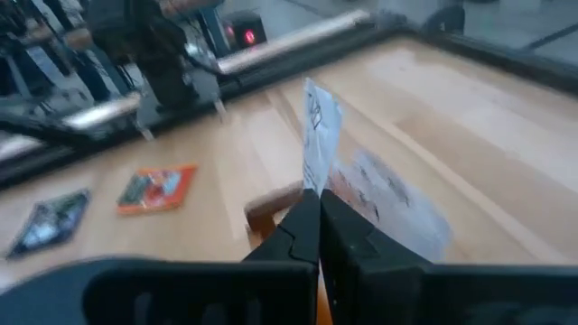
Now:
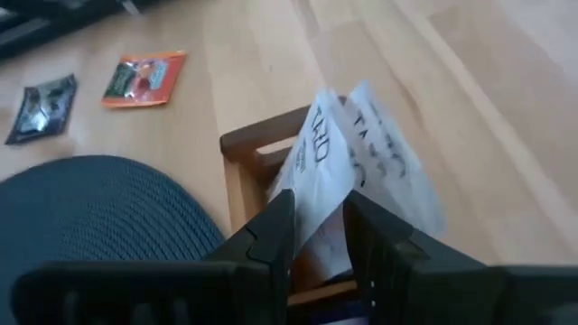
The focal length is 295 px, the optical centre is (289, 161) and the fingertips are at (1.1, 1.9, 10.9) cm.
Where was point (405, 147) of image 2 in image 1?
[405, 185]
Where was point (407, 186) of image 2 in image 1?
[415, 212]
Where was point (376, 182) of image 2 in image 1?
[387, 213]
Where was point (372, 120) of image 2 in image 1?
[372, 171]
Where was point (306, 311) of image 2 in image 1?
out of view
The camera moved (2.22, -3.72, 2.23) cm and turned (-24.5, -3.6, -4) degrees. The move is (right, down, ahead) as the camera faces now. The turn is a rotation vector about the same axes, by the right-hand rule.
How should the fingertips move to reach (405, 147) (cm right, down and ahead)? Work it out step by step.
Match in image 1: (405, 185)
Lens distortion: small
Corrected for the turn = (405, 185) rotated by (24.5, 3.6, 4) degrees = (437, 63)
Disparity in y = 63 - 147 = -84 px
Pixels from centre = 63 - 161 = -98 px
Depth = (focal length × move down - pixels from centre × move ahead) / disparity = (295 × (-3.72) - (-98) × 2.23) / (-84) = (-1097.4 - (-218.54)) / (-84) = -878.86 / (-84) = 10.5 cm
Right of the camera = (x - centre x) × depth / focal length = (405 - 289) × 10.5 / 295 = 4.1 cm
Down from the camera = (y - centre y) × depth / focal length = (147 - 161) × 10.5 / 295 = -0.5 cm
Offset = (right, down, depth) - fingertips = (4.1, -0.5, 10.5) - (1.1, 1.9, 10.9) = (3.0, -2.4, -0.4) cm
Would the fingertips close on that exact spot? no
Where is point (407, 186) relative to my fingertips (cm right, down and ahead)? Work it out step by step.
Match in image 1: (415, 212)
Lens distortion: small
Corrected for the turn = (415, 212) rotated by (24.5, 3.6, 4) degrees = (440, 93)
Disparity in y = 93 - 186 = -93 px
Pixels from centre = 93 - 161 = -68 px
Depth = (focal length × move down - pixels from centre × move ahead) / disparity = (295 × (-3.72) - (-68) × 2.23) / (-93) = (-1097.4 - (-151.64)) / (-93) = -945.76 / (-93) = 10.2 cm
Right of the camera = (x - centre x) × depth / focal length = (407 - 289) × 10.2 / 295 = 4.1 cm
Down from the camera = (y - centre y) × depth / focal length = (186 - 161) × 10.2 / 295 = 0.9 cm
Offset = (right, down, depth) - fingertips = (4.1, 0.9, 10.2) - (1.1, 1.9, 10.9) = (3.0, -1.0, -0.7) cm
Would the fingertips close on that exact spot? maybe
